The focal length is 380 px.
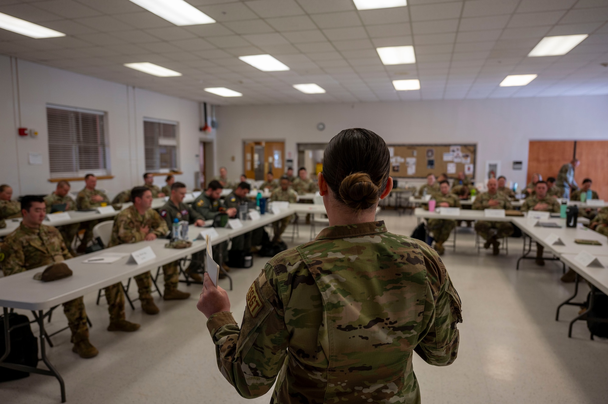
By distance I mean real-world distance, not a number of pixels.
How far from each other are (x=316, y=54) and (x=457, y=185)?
15.8ft

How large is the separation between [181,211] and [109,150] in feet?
15.3

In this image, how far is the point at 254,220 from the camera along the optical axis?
17.5 ft

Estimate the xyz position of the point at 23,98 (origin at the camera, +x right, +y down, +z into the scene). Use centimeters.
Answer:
(-486, -180, 666)

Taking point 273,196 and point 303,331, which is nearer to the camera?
point 303,331

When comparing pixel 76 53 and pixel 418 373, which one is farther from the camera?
pixel 76 53

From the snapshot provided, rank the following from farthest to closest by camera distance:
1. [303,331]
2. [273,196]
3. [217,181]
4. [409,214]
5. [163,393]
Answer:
[409,214]
[273,196]
[217,181]
[163,393]
[303,331]

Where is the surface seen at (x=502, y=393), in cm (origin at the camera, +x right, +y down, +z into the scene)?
(134, 129, 259)

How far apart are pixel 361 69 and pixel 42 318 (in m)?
6.24

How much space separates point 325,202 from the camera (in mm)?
1050

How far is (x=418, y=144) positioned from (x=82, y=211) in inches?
344

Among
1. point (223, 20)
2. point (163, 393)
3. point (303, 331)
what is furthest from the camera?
point (223, 20)

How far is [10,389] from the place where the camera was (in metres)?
2.57

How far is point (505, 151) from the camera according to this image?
10500mm

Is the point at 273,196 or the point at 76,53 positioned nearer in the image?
the point at 76,53

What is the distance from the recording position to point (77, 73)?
25.2 ft

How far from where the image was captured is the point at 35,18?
15.2 ft

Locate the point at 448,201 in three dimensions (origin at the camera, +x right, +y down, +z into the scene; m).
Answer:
(2.60, -0.02, 6.91)

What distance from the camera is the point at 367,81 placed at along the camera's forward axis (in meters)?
8.23

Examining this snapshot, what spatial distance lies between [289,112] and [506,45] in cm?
737

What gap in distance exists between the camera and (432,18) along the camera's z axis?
14.6 feet

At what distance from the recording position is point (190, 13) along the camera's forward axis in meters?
4.47

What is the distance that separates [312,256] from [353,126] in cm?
1127
